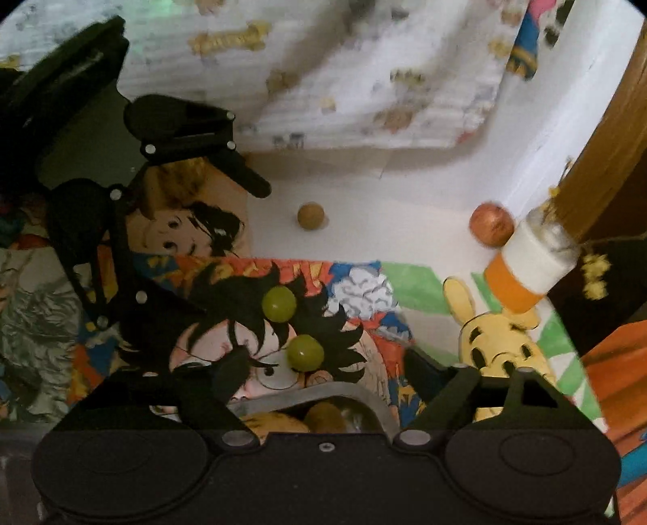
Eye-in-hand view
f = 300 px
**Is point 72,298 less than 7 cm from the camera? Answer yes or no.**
No

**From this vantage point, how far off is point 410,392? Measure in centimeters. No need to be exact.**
21 cm

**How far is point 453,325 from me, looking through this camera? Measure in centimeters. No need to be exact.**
27 cm

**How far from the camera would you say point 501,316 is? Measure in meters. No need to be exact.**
0.30 m

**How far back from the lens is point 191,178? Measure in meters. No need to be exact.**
0.25 m

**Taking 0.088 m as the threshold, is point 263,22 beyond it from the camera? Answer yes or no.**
Yes

